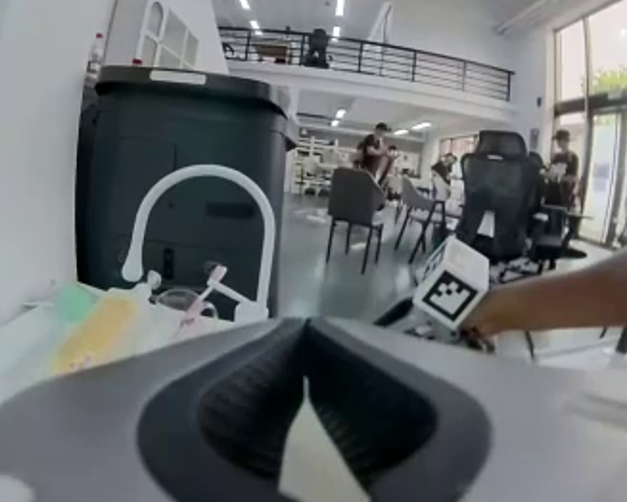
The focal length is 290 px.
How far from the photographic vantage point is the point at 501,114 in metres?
5.402

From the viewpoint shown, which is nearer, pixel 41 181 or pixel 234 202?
pixel 41 181

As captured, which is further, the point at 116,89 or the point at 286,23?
the point at 286,23

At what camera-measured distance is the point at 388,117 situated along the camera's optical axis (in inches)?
234.31

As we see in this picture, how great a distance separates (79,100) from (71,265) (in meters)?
0.403

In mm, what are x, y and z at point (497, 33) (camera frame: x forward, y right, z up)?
(4751, 4347, 4641)

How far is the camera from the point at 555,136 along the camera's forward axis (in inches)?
182.19

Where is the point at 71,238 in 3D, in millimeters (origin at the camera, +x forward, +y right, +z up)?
(583, -583, 0)

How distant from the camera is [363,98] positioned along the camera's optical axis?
211.90 inches

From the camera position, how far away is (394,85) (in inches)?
204.92

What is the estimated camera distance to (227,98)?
59.6 centimetres

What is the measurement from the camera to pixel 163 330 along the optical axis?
531 mm

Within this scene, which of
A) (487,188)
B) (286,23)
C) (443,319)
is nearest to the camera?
(443,319)

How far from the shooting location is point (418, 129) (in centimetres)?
613.5

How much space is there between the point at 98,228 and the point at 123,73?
40.9 centimetres

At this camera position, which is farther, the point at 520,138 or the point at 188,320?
the point at 520,138

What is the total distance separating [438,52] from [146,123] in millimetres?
6648

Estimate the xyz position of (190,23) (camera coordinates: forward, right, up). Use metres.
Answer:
(2.019, -1.165, 2.082)

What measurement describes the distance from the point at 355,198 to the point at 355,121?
465.4cm

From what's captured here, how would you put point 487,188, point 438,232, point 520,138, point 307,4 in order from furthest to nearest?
1. point 307,4
2. point 438,232
3. point 487,188
4. point 520,138

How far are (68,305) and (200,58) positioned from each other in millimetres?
2905

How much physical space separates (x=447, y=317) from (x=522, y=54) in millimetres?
7665

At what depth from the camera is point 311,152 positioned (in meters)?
5.601
